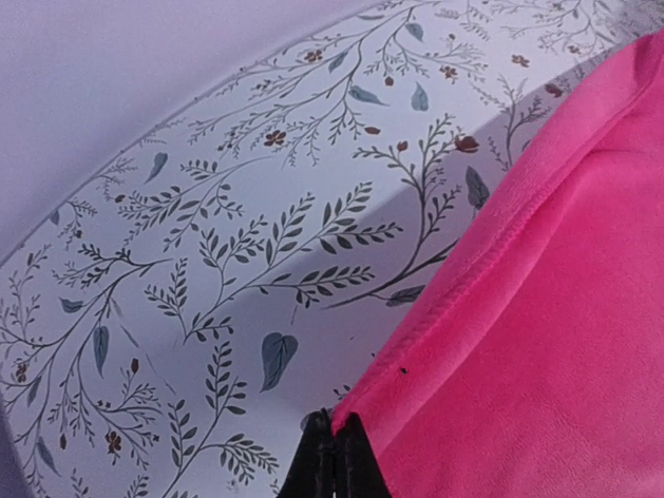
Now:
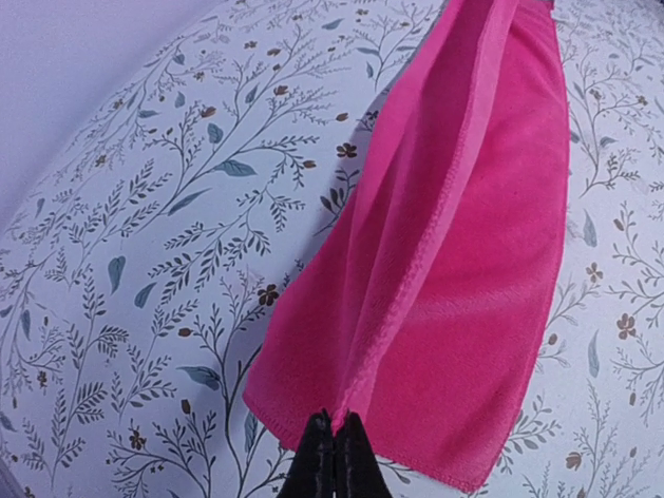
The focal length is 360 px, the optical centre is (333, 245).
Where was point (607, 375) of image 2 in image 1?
out of view
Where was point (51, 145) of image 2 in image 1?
[196, 75]
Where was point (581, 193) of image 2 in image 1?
out of view
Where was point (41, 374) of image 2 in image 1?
[114, 435]
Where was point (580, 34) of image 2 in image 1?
out of view
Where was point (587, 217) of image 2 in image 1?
out of view
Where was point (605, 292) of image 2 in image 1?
out of view
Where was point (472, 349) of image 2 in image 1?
out of view
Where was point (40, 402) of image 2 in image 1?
[105, 469]
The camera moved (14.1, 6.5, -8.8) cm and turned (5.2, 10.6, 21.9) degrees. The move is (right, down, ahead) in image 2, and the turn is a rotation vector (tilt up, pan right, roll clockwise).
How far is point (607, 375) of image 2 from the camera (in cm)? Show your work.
Same point in image 1: out of view, so can't triangulate
Depth: about 17.7 cm
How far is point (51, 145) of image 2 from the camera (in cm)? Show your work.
Same point in image 1: (196, 75)
Lens distortion: too large to triangulate
Depth: about 33.3 cm
